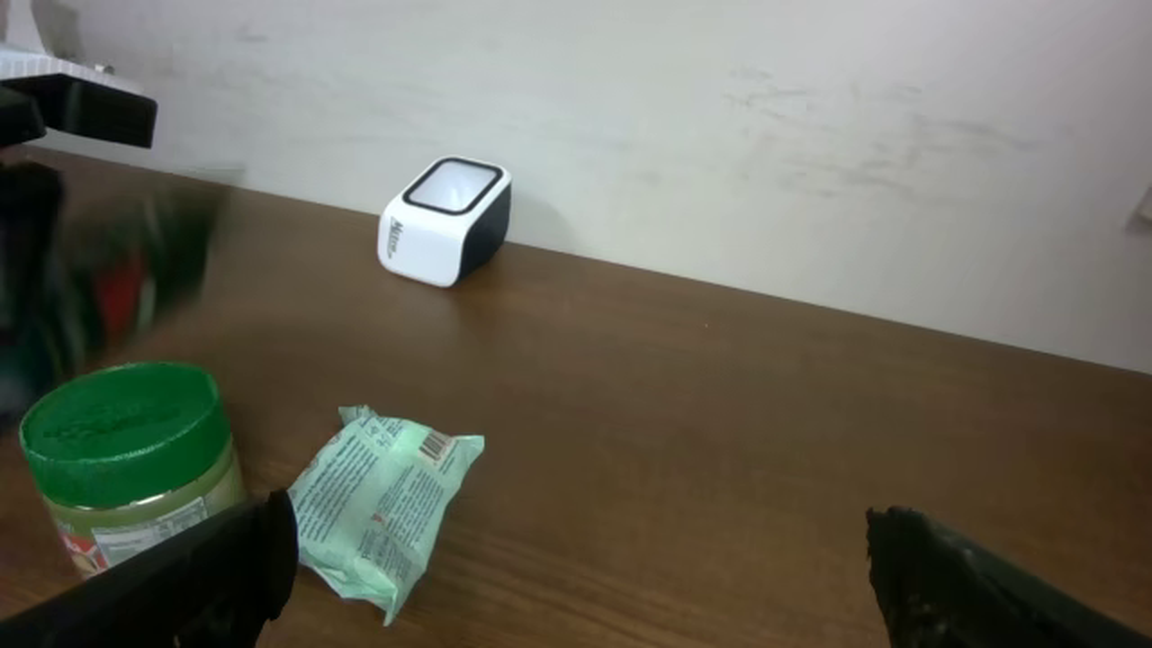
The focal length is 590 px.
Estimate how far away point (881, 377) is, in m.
0.488
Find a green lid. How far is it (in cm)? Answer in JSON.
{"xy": [126, 434], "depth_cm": 20.7}
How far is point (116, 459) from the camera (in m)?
0.199
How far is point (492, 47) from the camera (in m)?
0.570
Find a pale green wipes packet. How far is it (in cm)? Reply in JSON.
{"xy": [373, 492], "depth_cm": 27.1}
